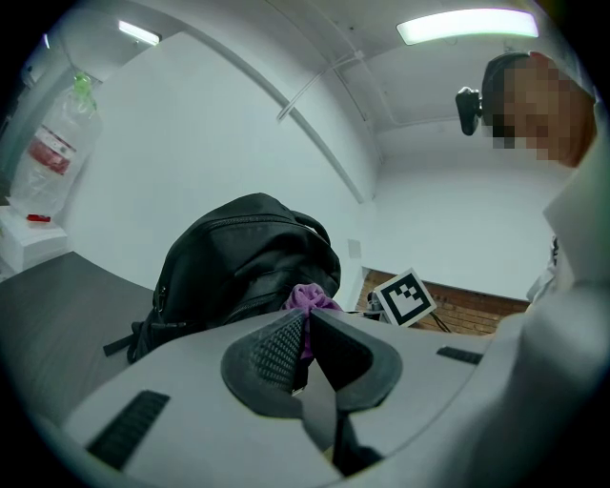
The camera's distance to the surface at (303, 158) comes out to 39.3 inches.
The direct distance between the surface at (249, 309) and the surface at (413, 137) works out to 93.7 inches.
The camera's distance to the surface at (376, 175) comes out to 69.9 inches.
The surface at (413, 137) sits 54.0 inches from the camera.
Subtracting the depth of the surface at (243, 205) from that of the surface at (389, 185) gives 58.2 inches.
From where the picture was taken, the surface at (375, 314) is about 6.7 inches away.
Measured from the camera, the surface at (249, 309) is 5.6 inches away.
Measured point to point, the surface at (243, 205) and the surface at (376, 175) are 82.6 inches apart.
